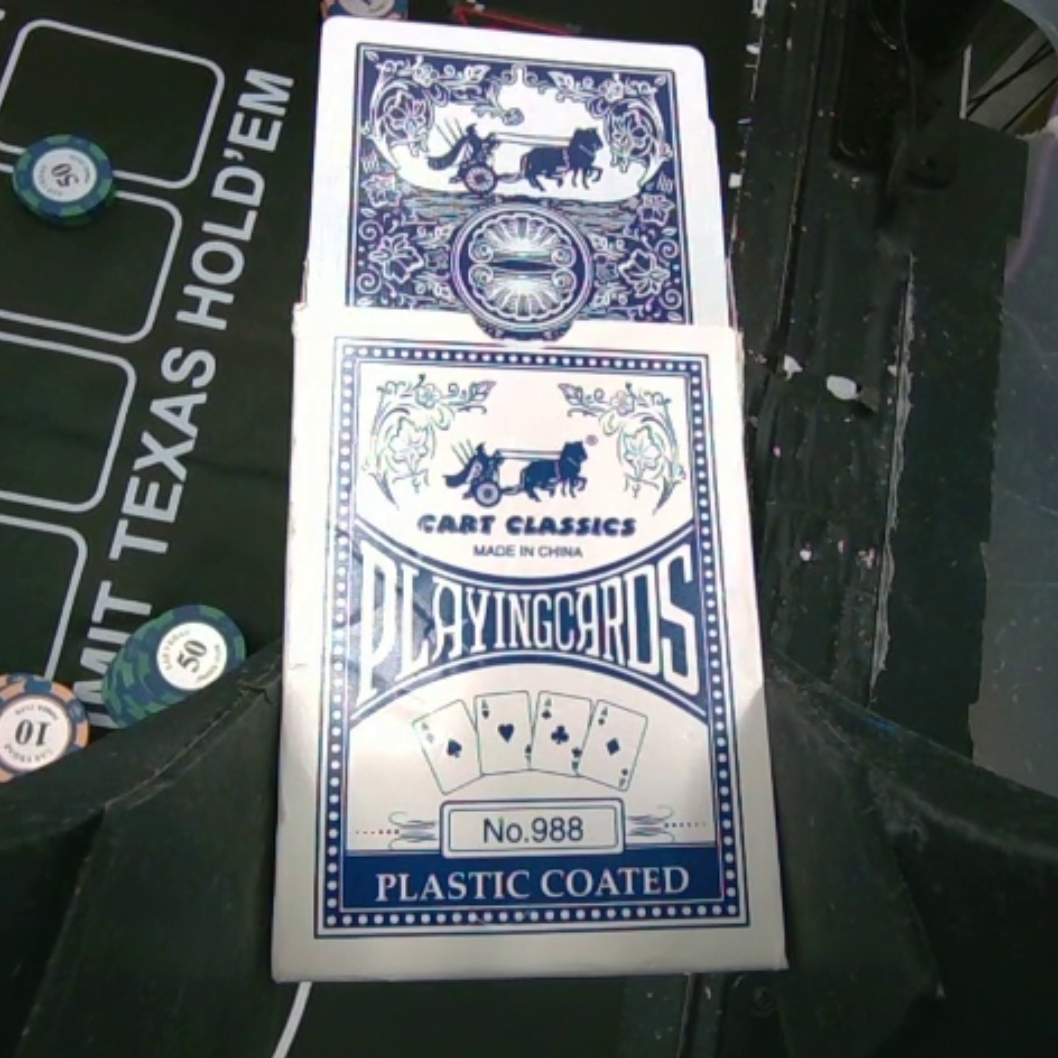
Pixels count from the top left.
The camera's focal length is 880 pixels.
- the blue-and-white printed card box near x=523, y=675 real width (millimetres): 61
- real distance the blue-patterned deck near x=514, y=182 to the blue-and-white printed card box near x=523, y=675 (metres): 0.07
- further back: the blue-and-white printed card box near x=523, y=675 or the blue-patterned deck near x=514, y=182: blue-patterned deck
